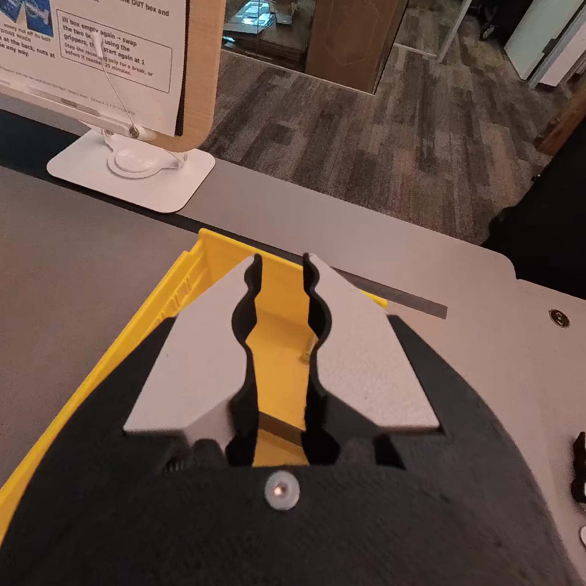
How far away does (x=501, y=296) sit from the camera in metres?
0.484

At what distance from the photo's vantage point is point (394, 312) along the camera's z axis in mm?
432

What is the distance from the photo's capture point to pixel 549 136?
7.126 ft

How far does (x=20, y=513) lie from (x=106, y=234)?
436 mm

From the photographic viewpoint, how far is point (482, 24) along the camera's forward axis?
389.8cm

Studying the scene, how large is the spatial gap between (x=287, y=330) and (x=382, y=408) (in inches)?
12.51

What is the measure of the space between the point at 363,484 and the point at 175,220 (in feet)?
1.517

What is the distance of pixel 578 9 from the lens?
2.555m

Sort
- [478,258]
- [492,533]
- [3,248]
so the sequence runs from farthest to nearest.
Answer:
1. [478,258]
2. [3,248]
3. [492,533]

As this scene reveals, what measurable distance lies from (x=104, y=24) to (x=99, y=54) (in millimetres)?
28

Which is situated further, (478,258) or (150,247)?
(478,258)

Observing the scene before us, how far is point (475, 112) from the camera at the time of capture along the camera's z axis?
247.7 cm

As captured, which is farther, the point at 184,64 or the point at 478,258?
the point at 478,258

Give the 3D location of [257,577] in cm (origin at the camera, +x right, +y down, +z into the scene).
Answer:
(-0.5, 3.9, 4.3)

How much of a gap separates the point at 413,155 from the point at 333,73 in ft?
3.262

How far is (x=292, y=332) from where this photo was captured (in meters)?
0.384

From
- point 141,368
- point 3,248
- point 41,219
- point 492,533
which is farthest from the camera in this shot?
point 41,219

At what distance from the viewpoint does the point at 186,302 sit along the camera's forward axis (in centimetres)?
32.9

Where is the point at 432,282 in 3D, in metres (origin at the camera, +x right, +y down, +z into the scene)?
(0.220, -0.018, 0.473)

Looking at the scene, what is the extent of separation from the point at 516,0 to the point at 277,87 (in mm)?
3291

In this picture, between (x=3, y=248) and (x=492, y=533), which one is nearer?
(x=492, y=533)

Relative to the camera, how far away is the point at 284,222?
1.584 ft

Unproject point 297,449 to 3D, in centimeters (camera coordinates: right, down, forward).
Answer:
(0.5, 16.2, 31.7)
